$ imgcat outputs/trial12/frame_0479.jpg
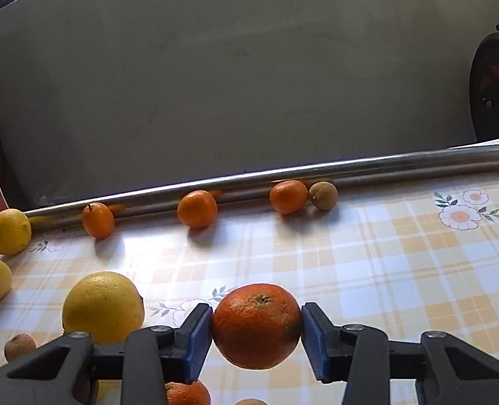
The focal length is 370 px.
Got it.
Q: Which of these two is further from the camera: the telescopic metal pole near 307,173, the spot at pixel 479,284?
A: the telescopic metal pole near 307,173
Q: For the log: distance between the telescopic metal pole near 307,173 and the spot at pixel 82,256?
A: roughly 242 mm
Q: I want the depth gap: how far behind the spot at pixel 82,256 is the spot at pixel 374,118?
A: roughly 929 mm
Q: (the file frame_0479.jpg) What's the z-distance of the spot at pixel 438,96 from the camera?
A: roughly 1206 mm
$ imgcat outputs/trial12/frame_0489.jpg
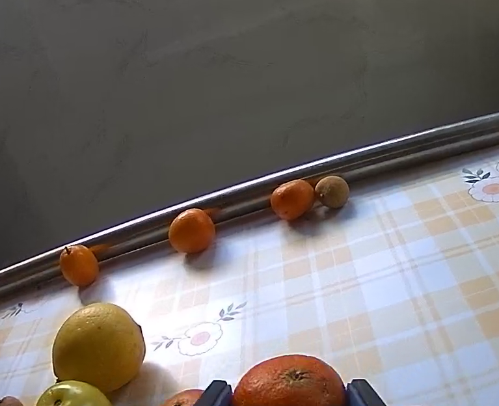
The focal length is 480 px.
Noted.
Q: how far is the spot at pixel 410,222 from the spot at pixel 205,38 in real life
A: roughly 1086 mm
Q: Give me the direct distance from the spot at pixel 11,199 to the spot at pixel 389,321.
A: roughly 1511 mm
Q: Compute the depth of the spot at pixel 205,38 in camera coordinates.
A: roughly 1279 mm
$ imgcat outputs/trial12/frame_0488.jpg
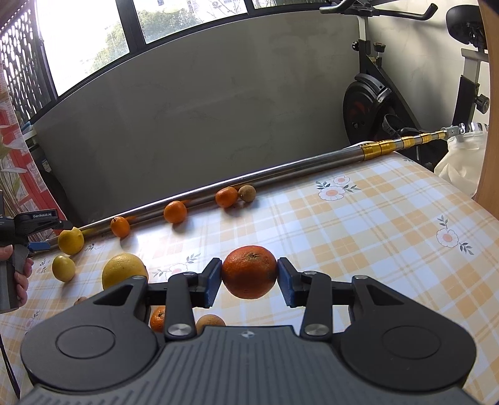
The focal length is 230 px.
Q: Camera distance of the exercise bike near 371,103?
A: roughly 852 mm
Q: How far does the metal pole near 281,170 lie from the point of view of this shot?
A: roughly 371 mm
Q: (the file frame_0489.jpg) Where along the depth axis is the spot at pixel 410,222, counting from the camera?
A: roughly 326 mm
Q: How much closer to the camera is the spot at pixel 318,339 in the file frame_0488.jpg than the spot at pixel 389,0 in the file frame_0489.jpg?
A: 1156 mm
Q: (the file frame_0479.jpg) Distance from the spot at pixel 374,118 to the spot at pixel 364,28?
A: roughly 334 mm
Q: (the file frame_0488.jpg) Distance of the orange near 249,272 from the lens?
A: roughly 113 mm
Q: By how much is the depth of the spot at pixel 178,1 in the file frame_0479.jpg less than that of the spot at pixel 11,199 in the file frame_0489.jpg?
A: 364 mm
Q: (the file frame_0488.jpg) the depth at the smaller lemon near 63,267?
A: roughly 284 mm
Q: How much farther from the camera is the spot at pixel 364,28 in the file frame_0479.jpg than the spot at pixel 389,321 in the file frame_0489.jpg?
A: 870 mm
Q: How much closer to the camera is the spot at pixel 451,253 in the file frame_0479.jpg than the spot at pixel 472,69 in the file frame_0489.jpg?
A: 1021 mm
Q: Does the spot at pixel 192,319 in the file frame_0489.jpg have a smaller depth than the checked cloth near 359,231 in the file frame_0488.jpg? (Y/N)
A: N
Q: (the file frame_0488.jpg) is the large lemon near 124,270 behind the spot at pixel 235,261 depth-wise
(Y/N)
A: Y
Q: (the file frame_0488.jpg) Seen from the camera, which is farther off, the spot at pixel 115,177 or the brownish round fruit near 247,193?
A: the spot at pixel 115,177
